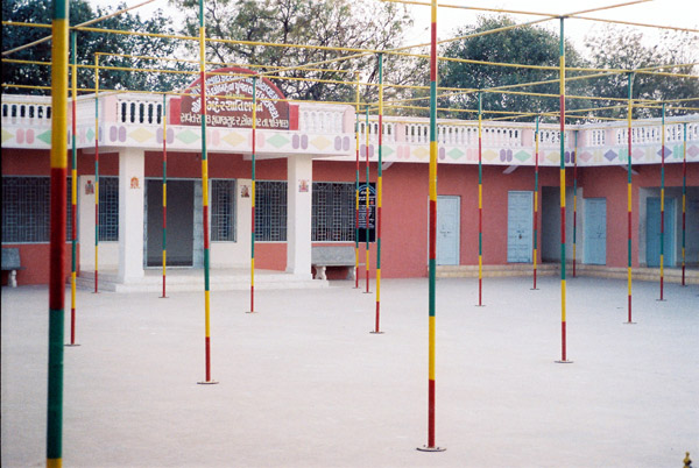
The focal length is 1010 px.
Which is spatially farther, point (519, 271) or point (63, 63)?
point (519, 271)

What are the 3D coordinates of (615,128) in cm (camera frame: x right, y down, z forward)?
(636, -252, 2406)

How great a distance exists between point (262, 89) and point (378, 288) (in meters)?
8.68

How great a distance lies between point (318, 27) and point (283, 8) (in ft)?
4.27

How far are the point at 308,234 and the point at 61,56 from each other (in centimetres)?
1707

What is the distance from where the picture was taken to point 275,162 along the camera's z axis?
22.5 metres

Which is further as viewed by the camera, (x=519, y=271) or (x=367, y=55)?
(x=367, y=55)

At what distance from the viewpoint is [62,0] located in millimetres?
3818

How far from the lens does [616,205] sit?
24625 millimetres

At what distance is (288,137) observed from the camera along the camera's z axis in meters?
20.1

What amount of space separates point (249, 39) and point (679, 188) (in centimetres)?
1377

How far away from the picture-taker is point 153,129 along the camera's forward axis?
18.6 meters

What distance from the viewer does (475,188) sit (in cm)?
2488

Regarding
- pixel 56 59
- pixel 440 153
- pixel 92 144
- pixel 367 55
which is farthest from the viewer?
pixel 367 55

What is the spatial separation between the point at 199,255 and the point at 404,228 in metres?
5.08

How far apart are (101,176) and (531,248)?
11.1m

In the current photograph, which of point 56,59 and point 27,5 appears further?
point 27,5

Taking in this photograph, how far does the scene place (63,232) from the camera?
3.82 meters

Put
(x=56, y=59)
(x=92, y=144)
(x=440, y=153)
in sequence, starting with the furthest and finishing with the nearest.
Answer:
1. (x=440, y=153)
2. (x=92, y=144)
3. (x=56, y=59)

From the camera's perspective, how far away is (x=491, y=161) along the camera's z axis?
23.9 metres

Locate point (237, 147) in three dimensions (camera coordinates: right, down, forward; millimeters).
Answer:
(-2193, -1693, 19641)

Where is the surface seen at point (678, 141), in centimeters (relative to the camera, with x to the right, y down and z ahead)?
(726, -204, 2220)

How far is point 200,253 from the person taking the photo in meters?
21.7
